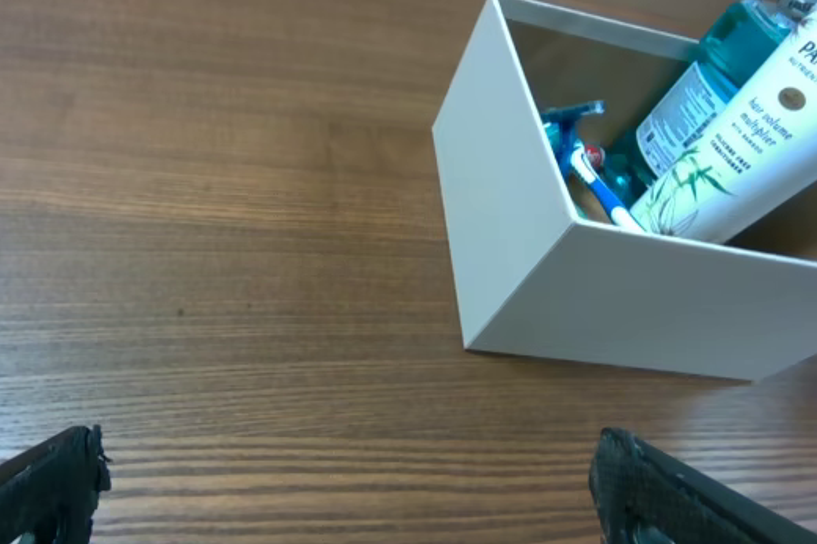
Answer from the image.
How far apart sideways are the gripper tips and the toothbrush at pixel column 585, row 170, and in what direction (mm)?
right: 133 mm
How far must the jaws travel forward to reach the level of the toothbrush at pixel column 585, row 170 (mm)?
213 mm
